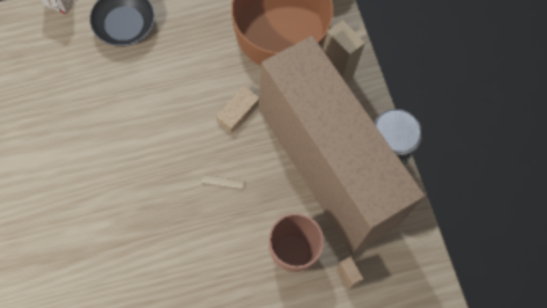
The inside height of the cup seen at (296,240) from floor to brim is 80 millimetres.
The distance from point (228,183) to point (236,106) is 117 millimetres.
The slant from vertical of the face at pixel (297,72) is 90 deg.
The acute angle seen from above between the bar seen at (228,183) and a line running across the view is 8 deg.
